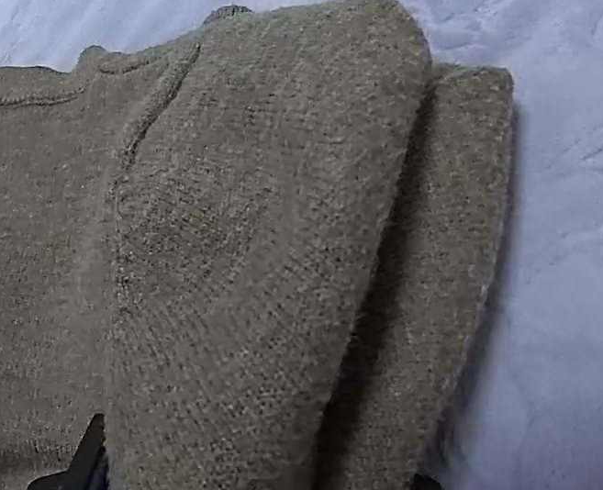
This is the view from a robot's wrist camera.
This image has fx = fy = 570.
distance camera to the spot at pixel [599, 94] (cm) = 12.0
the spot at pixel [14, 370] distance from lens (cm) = 14.1
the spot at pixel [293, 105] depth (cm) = 11.2
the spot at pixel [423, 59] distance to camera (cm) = 11.6
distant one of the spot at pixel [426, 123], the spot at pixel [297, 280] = spot at pixel [426, 123]
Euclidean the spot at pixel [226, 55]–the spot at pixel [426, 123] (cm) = 4.8
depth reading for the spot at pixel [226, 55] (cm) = 12.7
